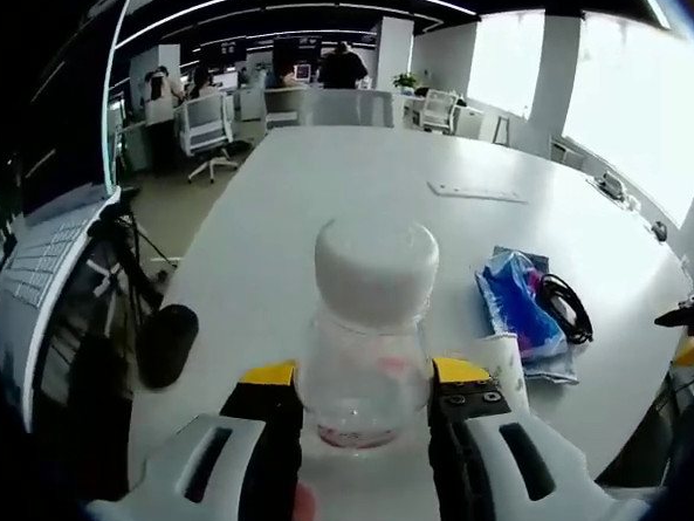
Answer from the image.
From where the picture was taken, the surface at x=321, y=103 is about 89.3 centimetres away.
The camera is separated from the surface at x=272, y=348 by 22.4 centimetres.
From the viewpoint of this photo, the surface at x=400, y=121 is 286.9 centimetres away.
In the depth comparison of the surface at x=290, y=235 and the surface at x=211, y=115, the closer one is the surface at x=290, y=235.
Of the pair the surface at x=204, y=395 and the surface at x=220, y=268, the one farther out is the surface at x=220, y=268.
